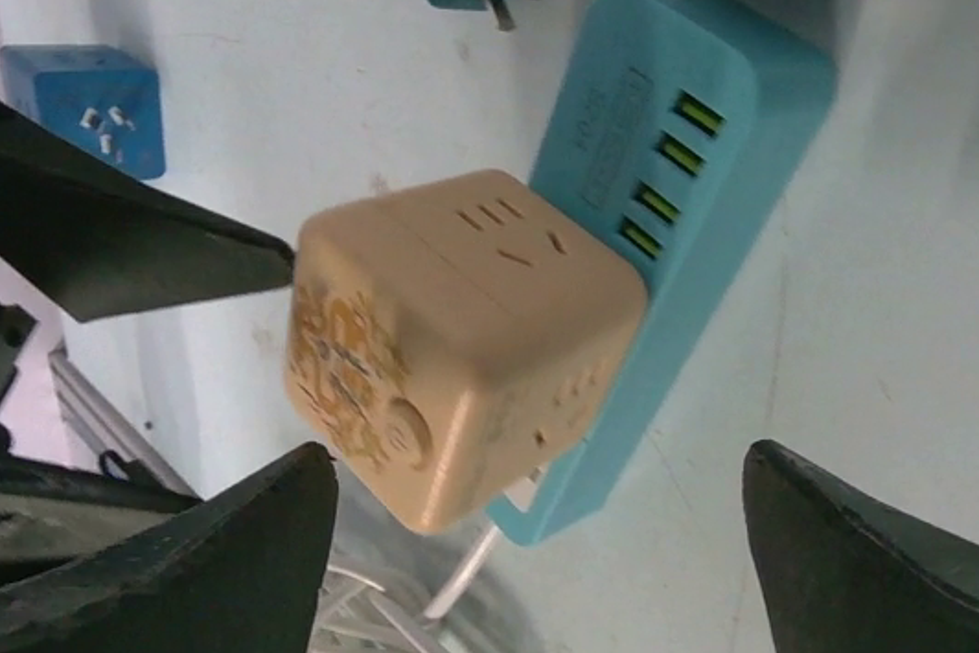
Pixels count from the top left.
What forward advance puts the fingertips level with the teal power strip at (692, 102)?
6.4 cm

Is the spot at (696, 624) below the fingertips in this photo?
yes

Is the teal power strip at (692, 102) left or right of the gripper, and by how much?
3.2 cm right

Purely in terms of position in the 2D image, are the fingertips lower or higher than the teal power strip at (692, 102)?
lower

